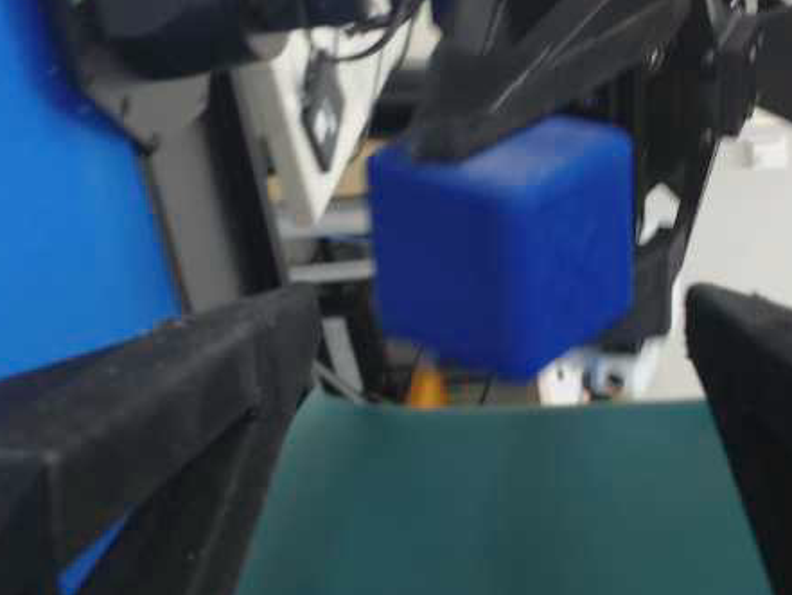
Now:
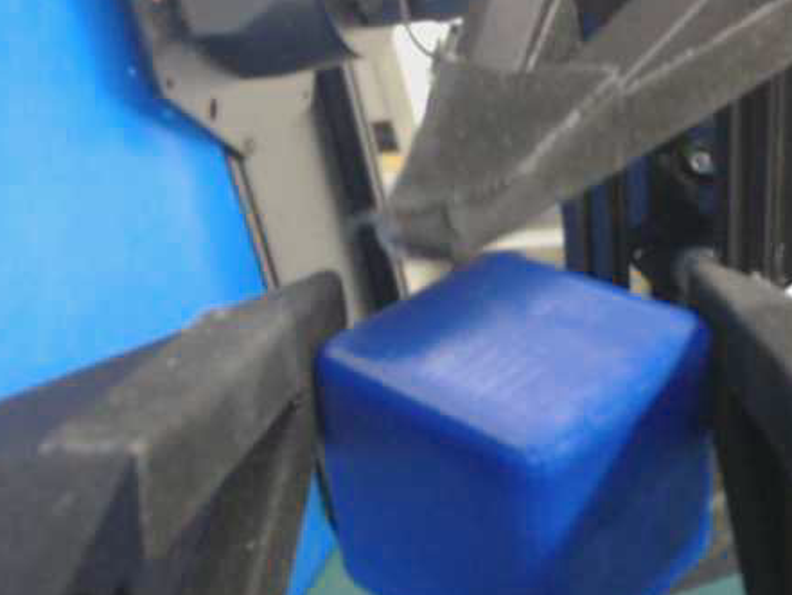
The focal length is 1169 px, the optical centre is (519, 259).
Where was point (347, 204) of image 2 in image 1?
[237, 205]
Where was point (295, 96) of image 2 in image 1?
[194, 99]
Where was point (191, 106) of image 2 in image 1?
[106, 104]
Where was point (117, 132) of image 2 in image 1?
[42, 124]
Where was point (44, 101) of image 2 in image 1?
out of view
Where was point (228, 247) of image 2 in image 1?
[137, 236]
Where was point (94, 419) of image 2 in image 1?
on the gripper
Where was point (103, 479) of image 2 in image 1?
on the gripper
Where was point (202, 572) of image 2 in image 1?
on the gripper
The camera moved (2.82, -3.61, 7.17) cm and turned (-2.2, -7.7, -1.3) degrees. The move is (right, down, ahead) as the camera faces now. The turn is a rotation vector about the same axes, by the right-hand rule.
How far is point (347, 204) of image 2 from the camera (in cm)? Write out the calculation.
Match in image 1: (237, 205)
Lens distortion: small
Without the rotation = (237, 205) rotated by (2.2, 7.7, 1.3) degrees = (400, 157)
Parallax in x = 400 - 347 = 53 px
Pixels from centre = 400 - 519 = -119 px
Depth = (focal length · move right - pixels from centre · move ahead) / parallax = (1169 · 2.82 - (-119) · 7.17) / 53 = (3296.58 - (-853.23)) / 53 = 4149.81 / 53 = 78.3 cm
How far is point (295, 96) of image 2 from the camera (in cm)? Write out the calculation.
Match in image 1: (194, 99)
Lens distortion: small
Without the rotation = (194, 99) rotated by (2.2, 7.7, 1.3) degrees = (361, 53)
Parallax in x = 361 - 295 = 66 px
Pixels from centre = 361 - 519 = -158 px
Depth = (focal length · move right - pixels from centre · move ahead) / parallax = (1169 · 2.82 - (-158) · 7.17) / 66 = (3296.58 - (-1132.86)) / 66 = 4429.44 / 66 = 67.1 cm
